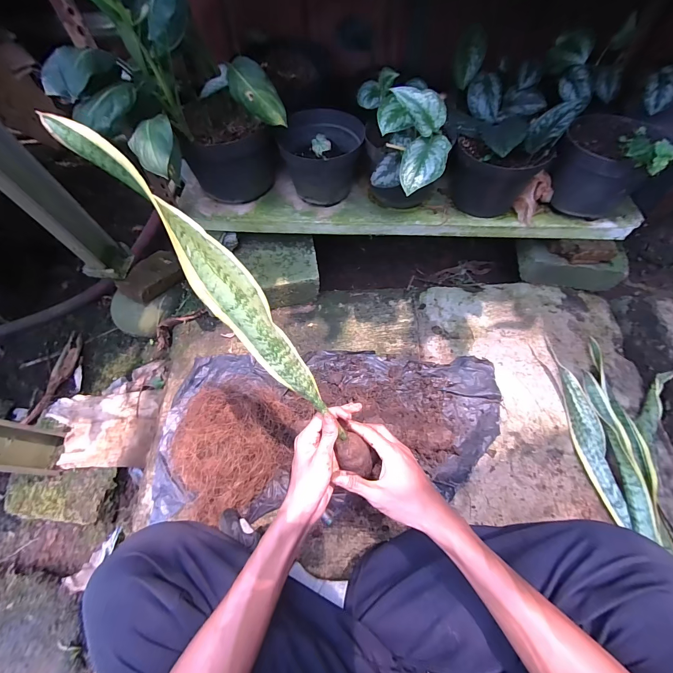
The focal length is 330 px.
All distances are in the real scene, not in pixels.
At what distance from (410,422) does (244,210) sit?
0.558 metres

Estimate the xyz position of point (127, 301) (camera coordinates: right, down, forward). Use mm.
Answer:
(-499, -83, 778)

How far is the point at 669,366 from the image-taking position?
0.725 metres

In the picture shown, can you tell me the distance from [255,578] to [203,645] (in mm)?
66

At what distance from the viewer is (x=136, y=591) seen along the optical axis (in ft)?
1.133

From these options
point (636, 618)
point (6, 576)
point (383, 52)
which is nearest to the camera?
point (636, 618)

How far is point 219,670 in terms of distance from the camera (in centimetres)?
30.5

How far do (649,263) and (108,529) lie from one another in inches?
59.58

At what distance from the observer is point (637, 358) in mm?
783

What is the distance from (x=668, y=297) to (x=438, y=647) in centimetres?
91.5

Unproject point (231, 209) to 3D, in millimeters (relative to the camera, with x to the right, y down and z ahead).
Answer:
(-231, -278, 715)

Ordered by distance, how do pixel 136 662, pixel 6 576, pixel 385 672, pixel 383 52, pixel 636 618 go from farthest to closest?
pixel 383 52 → pixel 6 576 → pixel 385 672 → pixel 136 662 → pixel 636 618

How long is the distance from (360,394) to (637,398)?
56.9cm

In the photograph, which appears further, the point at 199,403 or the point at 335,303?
the point at 335,303

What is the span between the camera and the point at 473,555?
1.046 ft

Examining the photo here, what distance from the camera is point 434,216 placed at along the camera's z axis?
695 millimetres

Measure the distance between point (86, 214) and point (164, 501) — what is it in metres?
0.606

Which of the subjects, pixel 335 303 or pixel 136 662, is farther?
pixel 335 303

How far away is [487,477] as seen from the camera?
0.592m

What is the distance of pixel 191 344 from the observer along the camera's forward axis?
747 millimetres

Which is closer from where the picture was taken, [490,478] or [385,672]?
[385,672]

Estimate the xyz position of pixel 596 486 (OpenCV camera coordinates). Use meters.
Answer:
(0.459, 0.266, 0.577)

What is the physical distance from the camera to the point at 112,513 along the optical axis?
63.5 centimetres
